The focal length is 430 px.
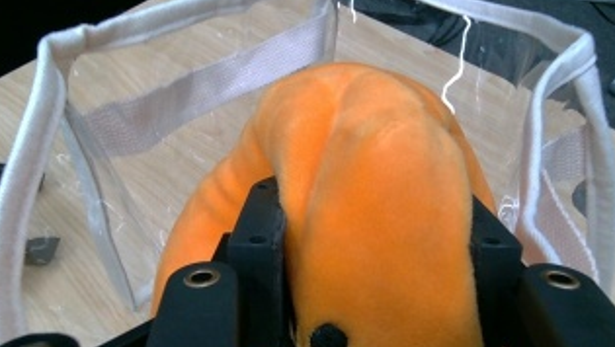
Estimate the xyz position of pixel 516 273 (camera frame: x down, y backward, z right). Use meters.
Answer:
(0.018, -0.074, 0.038)

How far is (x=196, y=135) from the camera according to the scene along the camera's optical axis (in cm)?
40.2

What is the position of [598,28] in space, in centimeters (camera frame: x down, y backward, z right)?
(-50.6, -146.1, 101.3)

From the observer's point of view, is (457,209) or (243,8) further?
(243,8)

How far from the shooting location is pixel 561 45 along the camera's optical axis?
16.6cm

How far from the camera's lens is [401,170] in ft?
0.240

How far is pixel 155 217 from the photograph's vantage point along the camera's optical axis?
0.350 metres

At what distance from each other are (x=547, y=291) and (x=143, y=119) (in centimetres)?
17.7

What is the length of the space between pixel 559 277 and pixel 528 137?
64 millimetres

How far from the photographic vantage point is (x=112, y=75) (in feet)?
1.524

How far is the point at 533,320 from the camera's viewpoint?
0.210 feet

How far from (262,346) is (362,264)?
2.4cm

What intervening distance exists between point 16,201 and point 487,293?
0.389ft

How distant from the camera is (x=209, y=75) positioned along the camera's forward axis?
25.3 cm

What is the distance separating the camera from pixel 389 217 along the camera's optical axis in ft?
0.236

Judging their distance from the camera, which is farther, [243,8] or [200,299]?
[243,8]

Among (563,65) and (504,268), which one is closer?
(504,268)
